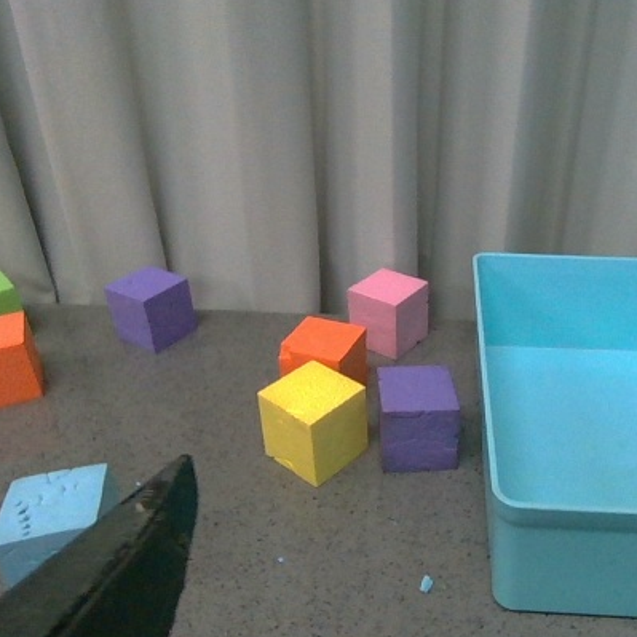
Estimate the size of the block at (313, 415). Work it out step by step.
Physical size ≈ 8.3 cm
Edge pixels: (286, 375), (345, 464)
Apparent size = √((345 - 286)² + (464 - 375)²) = 107 px
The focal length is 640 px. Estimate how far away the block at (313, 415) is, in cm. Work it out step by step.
Depth = focal length × physical size / apparent size = 640 × 8.3 / 107 = 49.6 cm
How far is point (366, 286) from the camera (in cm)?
64.5
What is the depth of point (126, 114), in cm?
62.3
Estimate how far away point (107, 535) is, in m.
0.079
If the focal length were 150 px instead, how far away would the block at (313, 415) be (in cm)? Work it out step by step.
Depth = focal length × physical size / apparent size = 150 × 8.3 / 107 = 11.6 cm
